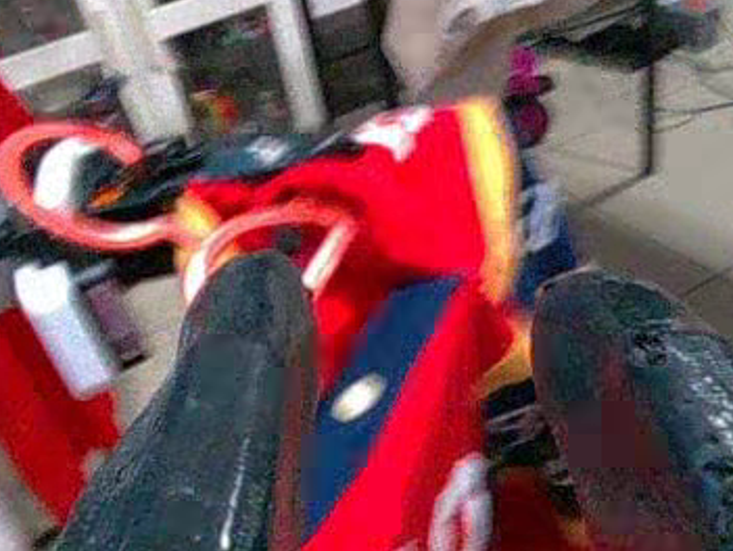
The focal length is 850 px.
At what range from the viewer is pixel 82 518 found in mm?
64

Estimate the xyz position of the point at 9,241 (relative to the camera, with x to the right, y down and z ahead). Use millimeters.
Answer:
(-139, -14, 326)

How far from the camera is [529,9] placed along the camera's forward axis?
0.779 metres

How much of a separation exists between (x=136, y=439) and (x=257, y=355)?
0.013 m

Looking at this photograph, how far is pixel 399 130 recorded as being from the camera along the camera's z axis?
0.949 feet

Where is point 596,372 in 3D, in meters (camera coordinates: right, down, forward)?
(0.022, 0.009, 0.082)

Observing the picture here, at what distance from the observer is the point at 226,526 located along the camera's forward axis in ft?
0.194

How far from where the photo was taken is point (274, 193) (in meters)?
0.281

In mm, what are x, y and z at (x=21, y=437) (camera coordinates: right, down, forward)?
(-398, 186, 977)

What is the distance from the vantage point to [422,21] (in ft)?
3.042

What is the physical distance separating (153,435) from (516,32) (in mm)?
822

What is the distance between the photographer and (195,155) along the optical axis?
32.6 centimetres

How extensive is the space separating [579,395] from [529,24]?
2.543 feet

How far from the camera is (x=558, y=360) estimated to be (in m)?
0.092

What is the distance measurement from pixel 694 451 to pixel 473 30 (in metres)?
0.788

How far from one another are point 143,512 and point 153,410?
1.1cm

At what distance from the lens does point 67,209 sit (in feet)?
1.020
